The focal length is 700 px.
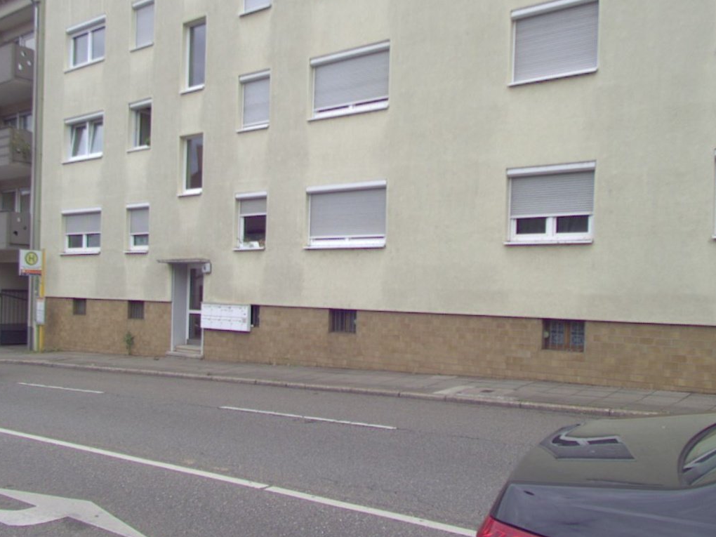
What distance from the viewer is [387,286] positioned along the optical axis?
14.8 meters

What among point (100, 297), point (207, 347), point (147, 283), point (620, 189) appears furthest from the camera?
point (100, 297)

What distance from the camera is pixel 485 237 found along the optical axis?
13.6 metres

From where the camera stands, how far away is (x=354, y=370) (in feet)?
50.1

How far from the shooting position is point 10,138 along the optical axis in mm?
22685

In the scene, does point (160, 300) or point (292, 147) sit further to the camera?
point (160, 300)

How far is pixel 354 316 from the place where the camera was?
15545 mm

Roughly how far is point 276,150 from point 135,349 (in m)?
7.32

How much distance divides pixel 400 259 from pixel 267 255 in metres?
3.74

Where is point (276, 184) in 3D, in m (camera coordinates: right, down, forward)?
(-1.96, -1.96, 16.81)

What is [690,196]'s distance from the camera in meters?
11.6

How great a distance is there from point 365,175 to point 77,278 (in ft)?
36.8

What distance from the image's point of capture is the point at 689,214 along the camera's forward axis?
11.6m

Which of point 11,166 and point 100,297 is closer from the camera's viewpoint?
point 100,297

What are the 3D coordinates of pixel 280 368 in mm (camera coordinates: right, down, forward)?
(-1810, 2268, 16107)

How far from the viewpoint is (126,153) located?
66.7 ft

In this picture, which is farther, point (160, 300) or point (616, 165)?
point (160, 300)

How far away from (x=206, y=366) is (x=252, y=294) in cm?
207

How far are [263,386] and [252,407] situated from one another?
3.60 m

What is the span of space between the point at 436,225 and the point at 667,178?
425 centimetres

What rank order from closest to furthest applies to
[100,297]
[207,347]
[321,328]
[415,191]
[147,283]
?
[415,191] < [321,328] < [207,347] < [147,283] < [100,297]

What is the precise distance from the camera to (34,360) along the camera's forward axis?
20.0m

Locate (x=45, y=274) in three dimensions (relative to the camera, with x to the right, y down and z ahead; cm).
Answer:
(-1035, 17, 2263)
